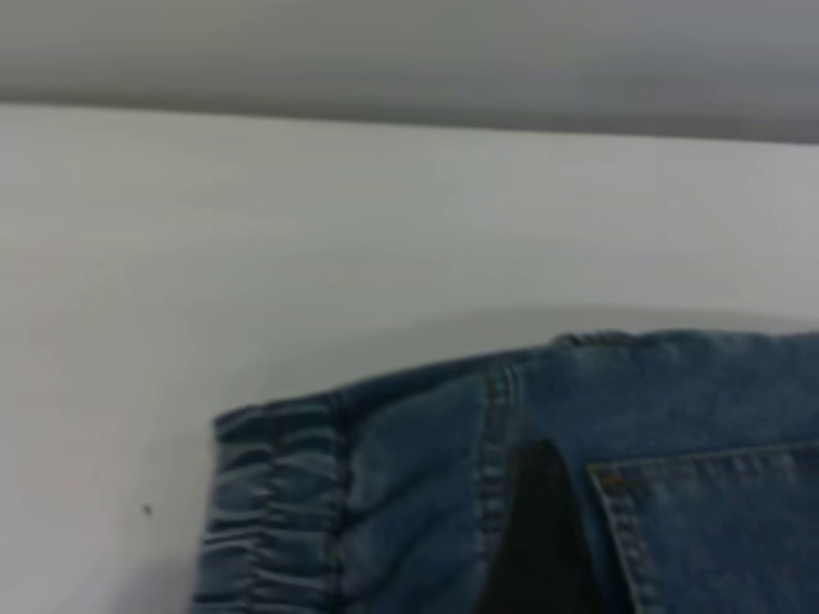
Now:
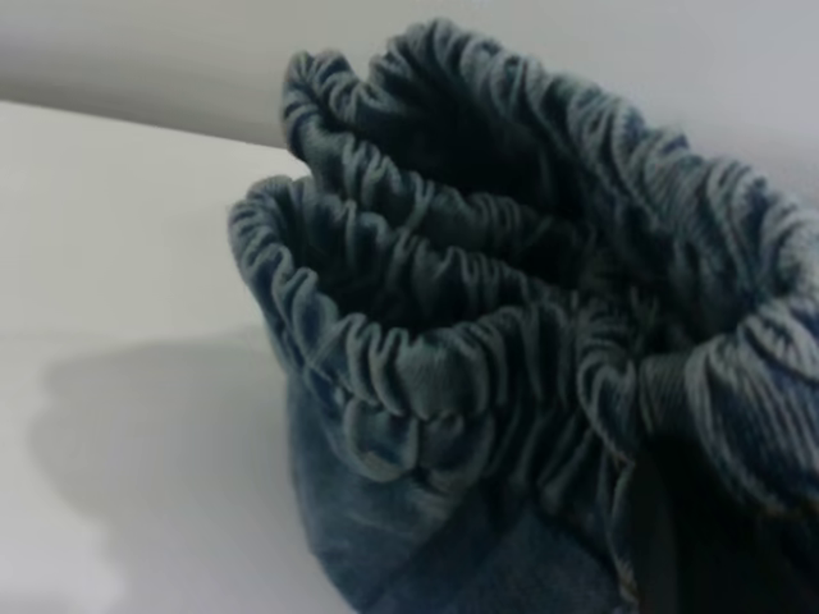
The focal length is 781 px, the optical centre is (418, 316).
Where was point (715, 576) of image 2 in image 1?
on the gripper
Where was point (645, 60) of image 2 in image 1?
out of view
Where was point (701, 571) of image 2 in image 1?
on the gripper
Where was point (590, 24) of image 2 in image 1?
out of view
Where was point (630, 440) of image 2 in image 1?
moved
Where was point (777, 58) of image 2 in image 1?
out of view
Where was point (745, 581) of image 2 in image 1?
on the gripper
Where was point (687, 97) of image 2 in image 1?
out of view
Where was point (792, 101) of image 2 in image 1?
out of view
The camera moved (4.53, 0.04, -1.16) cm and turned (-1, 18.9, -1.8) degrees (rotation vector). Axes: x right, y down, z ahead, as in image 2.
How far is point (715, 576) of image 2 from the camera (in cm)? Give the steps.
Match in image 1: it moves with the camera, so can't triangulate
Depth ≈ 8.8 cm
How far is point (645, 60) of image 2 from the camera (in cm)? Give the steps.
Match in image 1: out of view, so can't triangulate
Depth ≈ 47.4 cm
